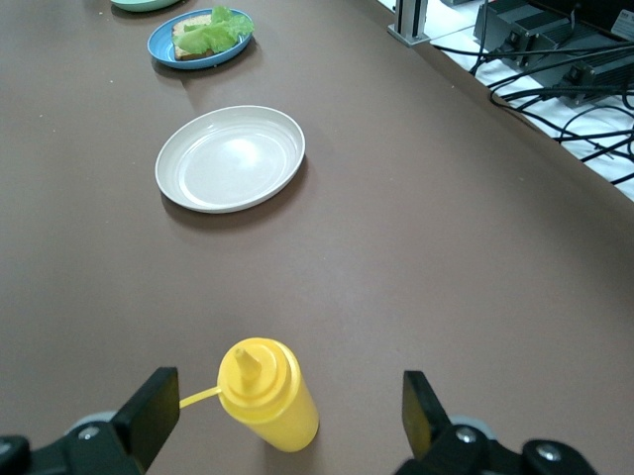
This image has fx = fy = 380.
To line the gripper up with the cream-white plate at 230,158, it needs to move 4.3 inches to the left.
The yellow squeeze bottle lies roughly 1.7 inches from the fingertips.
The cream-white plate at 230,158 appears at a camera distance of 20.7 inches.
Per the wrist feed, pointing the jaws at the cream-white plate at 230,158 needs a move up.
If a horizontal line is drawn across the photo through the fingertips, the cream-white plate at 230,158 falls above it.
